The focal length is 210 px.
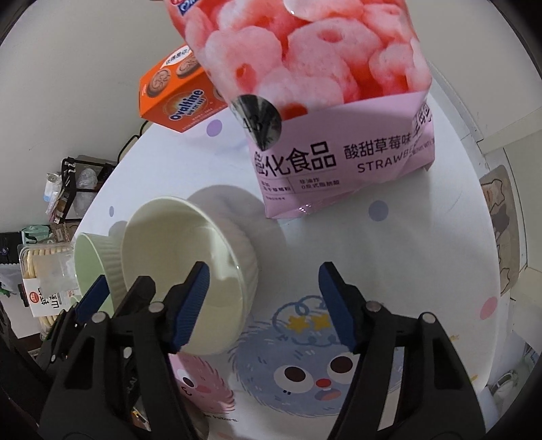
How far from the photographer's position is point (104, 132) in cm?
69.0

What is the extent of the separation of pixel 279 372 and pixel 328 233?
14.6cm

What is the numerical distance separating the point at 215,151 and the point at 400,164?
14.3 cm

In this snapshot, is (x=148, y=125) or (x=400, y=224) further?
(x=148, y=125)

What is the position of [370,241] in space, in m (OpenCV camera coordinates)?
(0.077, 0.020, 0.133)

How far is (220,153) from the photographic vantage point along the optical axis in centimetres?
17.1

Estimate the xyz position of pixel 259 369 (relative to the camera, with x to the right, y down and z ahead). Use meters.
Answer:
(-0.003, 0.156, 0.166)

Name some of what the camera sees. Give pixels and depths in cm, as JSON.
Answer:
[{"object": "green bowl", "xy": [91, 264], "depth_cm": 20.8}, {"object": "cream bowl", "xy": [183, 267], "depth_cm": 18.5}]

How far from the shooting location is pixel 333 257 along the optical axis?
0.142 meters

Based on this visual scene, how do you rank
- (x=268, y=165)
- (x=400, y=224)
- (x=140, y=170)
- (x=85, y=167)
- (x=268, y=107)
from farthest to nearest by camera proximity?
(x=85, y=167)
(x=140, y=170)
(x=400, y=224)
(x=268, y=165)
(x=268, y=107)

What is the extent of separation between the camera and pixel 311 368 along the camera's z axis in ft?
0.486

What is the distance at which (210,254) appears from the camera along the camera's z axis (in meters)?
0.175

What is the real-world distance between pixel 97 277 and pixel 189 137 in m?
0.231

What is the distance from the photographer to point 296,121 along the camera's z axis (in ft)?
0.257

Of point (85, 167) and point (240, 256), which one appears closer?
point (240, 256)

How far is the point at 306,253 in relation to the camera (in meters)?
0.149

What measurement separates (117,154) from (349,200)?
1153 millimetres

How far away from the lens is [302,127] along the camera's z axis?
8.0 cm
